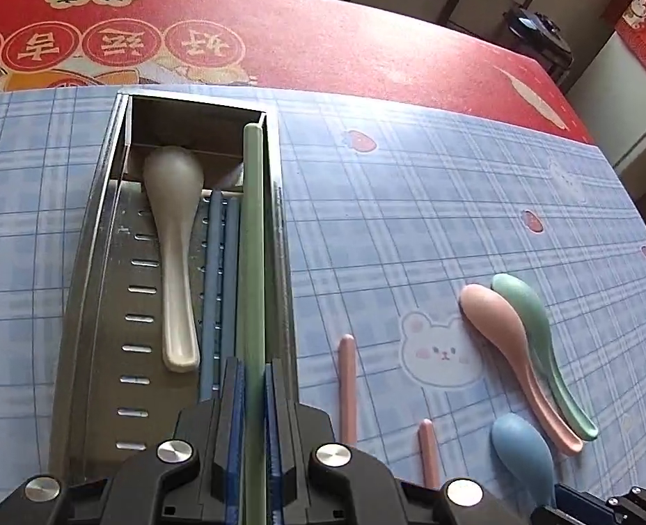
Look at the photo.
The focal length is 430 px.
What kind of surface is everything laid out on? Everything is on a table with a blue plaid covering decorated with cartoon bears, with a red patterned covering behind it.
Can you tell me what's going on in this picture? A black gripper is at a long green stick over a metal tray that also holds a beige spoon and blue sticks, while pink, green and blue spoons and pink sticks lie outside it.
Work out how far the spot at pixel (147,283) is from the steel utensil tray seen at (95,242). [inches] Leave out the unit. 1.8
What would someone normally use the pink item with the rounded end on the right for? It is a spoon, normally used for scooping up and eating food.
How far is it from the spot at pixel (293,58) over to the spot at pixel (353,348) (inches)? Leave out the unit. 10.7
